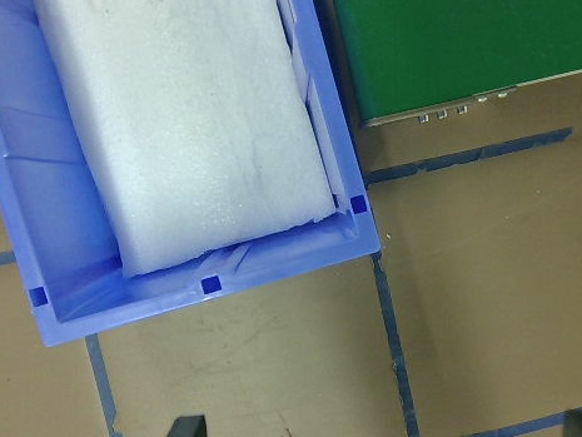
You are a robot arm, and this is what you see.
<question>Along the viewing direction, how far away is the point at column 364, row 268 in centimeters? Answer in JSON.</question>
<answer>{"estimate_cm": 47.4}</answer>
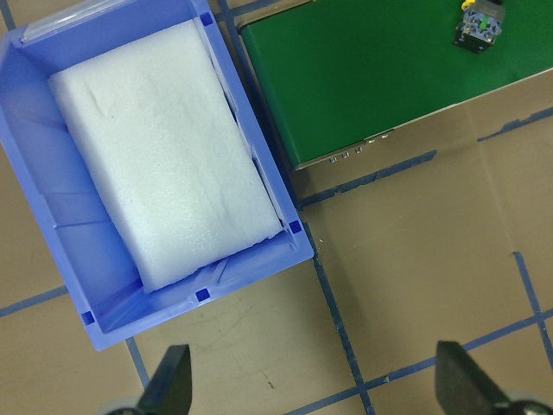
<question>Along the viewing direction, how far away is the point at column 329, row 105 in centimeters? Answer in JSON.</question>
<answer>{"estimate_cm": 40.3}</answer>
